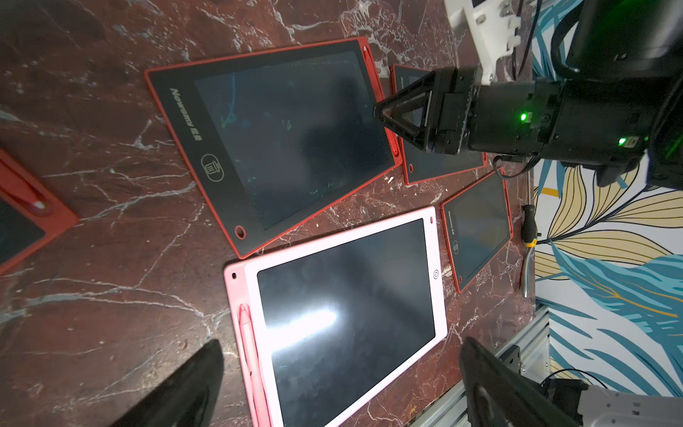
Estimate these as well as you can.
How far do the fingertips need to slide left or right to match up with the pink tablet? Use m. Just the number. Use signs: + is right.
=> +0.007
Please estimate how far the pink tablet lies ahead of the gripper tips along its pointing axis. Use m. Just the number.
=> 0.122
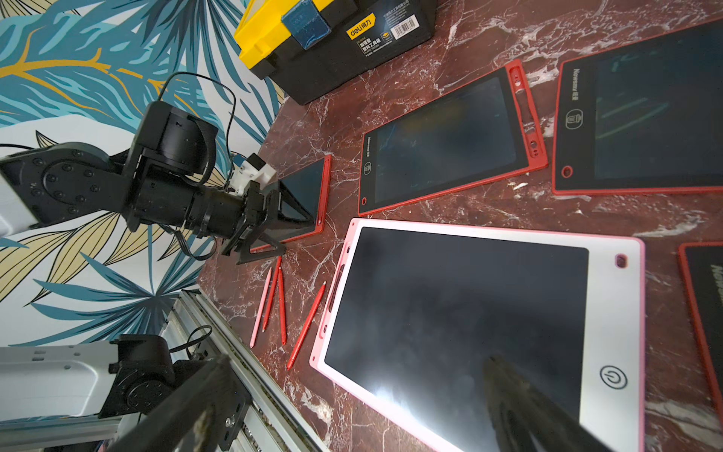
How far do the fingertips need to slide left or right to match up with the pink writing tablet seen at (449, 305)? Use m. Just the number. Use signs: + is right.
=> +0.090
Please estimate how far the red tablet seen at (302, 184) lies ahead of the gripper tips along its pointing axis. Use m. Just the number.
=> 0.397
